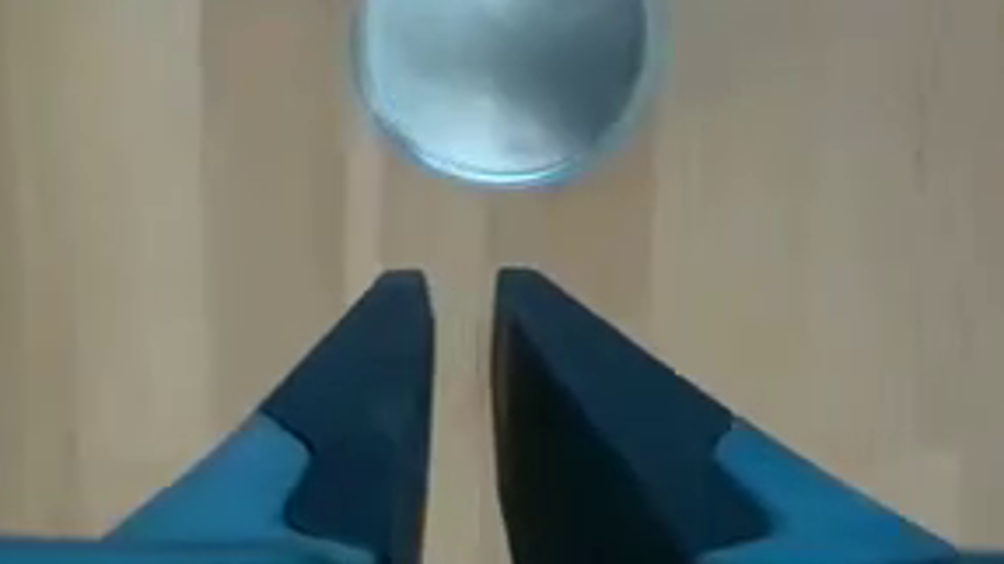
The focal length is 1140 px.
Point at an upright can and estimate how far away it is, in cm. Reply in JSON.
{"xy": [512, 33], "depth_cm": 24.5}
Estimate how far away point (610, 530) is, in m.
0.07
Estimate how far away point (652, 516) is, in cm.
6.3
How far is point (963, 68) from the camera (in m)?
0.32
